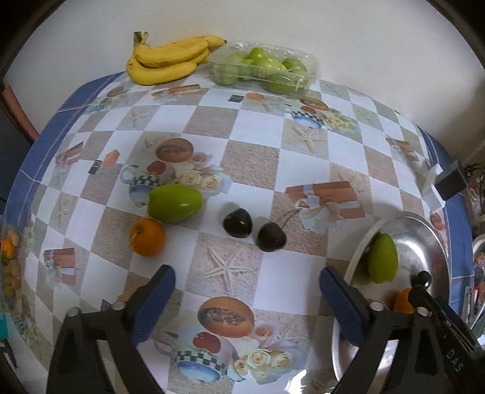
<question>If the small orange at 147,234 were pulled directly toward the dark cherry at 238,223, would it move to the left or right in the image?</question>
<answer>right</answer>
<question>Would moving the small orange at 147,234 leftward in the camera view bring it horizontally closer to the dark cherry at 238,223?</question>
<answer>no</answer>
